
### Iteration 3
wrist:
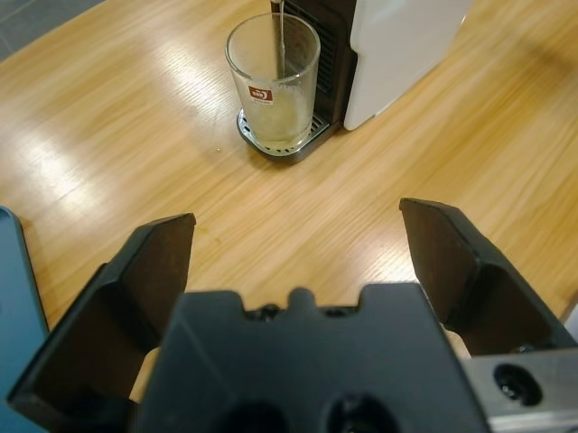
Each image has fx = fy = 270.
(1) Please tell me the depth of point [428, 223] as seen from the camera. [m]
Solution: 0.098 m
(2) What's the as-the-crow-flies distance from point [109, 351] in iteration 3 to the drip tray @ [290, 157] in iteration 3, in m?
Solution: 0.235 m
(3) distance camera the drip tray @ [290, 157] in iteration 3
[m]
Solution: 0.274 m

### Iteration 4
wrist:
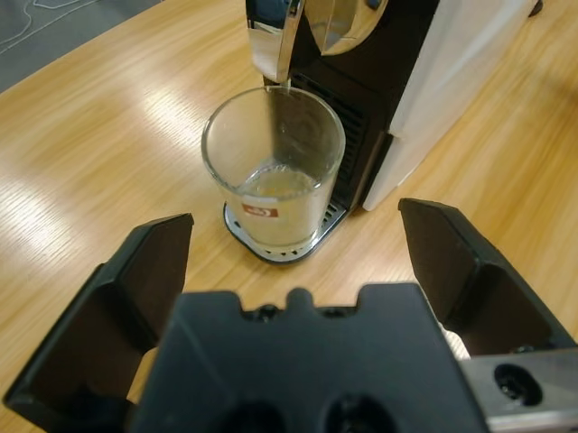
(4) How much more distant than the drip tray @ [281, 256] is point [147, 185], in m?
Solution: 0.055 m
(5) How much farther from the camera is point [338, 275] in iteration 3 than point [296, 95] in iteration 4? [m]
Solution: 0.111 m
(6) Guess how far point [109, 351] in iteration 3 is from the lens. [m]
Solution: 0.071 m

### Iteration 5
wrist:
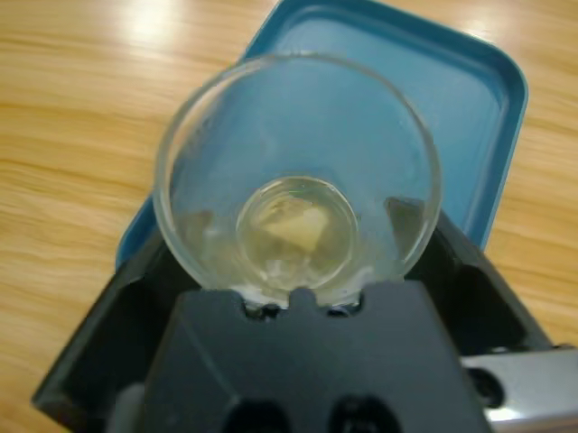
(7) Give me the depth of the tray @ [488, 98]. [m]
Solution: 0.171 m
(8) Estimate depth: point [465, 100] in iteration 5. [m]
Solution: 0.171 m
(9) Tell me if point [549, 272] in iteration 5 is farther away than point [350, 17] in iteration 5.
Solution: no
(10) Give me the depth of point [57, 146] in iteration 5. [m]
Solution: 0.165 m
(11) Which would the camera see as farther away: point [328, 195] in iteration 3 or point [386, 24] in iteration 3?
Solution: point [328, 195] in iteration 3
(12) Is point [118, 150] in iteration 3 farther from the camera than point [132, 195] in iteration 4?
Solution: yes
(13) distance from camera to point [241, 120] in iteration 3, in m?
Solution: 0.280 m
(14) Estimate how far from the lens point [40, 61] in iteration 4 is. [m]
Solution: 1.464 m
